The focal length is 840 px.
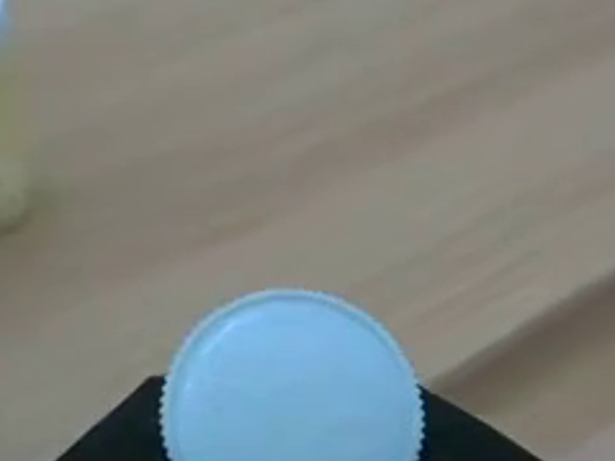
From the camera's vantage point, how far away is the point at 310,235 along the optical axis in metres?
0.20

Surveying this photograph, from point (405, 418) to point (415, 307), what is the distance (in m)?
0.11

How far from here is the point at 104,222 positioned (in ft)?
0.64

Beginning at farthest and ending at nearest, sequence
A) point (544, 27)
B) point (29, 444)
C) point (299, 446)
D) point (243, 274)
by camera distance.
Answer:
point (544, 27)
point (243, 274)
point (29, 444)
point (299, 446)

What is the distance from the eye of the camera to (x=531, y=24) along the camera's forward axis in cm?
25.5

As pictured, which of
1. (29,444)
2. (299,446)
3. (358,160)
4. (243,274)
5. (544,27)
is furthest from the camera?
(544,27)

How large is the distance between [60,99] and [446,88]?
0.10 meters

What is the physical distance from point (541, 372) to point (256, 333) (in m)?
0.18

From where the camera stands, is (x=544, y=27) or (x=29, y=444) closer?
(x=29, y=444)

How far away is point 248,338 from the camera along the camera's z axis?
8.5cm

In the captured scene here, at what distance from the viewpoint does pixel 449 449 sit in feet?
0.27

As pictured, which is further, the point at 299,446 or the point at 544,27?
the point at 544,27

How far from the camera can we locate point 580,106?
0.24 metres

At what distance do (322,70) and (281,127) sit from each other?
2.4 cm

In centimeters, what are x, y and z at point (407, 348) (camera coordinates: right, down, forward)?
(2.2, 2.7, 19.0)

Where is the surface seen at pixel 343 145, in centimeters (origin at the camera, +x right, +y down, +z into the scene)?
(0.8, -2.2, 22.0)

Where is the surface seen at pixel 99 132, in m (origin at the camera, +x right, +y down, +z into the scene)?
(-0.054, -0.025, 0.210)

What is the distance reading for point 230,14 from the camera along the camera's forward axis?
0.24m

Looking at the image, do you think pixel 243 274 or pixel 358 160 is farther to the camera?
pixel 358 160

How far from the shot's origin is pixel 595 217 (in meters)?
0.22

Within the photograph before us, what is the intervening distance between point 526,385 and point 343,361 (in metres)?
0.17

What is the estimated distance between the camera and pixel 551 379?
9.57 inches
